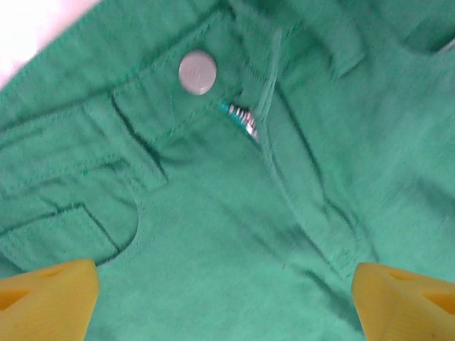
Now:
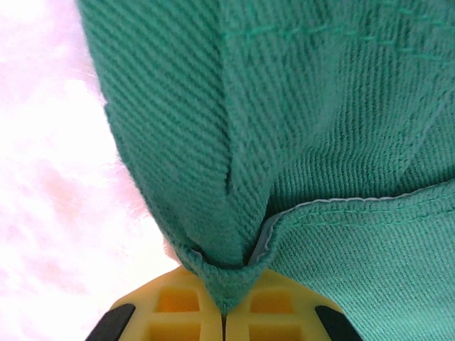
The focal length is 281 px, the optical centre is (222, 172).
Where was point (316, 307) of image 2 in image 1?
on the gripper
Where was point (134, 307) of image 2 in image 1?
on the gripper
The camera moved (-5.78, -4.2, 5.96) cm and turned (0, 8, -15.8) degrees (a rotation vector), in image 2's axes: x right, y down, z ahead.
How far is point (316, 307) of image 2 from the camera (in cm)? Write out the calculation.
Match in image 1: it moves with the camera, so can't triangulate
Depth ~ 6.3 cm
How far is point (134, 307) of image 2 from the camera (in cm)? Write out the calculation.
Match in image 1: it moves with the camera, so can't triangulate
Depth ~ 6.3 cm
